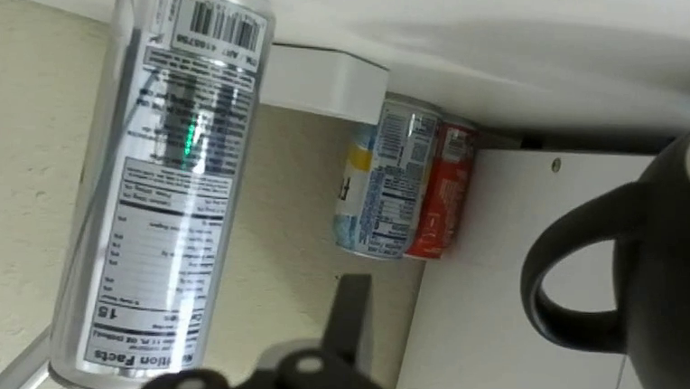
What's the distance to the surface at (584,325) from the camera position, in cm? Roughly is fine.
25 centimeters

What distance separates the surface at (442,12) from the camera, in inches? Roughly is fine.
8 inches

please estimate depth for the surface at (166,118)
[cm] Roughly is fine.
24 centimeters

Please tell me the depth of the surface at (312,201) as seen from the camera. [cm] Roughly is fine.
59 centimeters

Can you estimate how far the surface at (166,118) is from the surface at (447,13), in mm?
102 millimeters

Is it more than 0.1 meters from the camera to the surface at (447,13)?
Yes

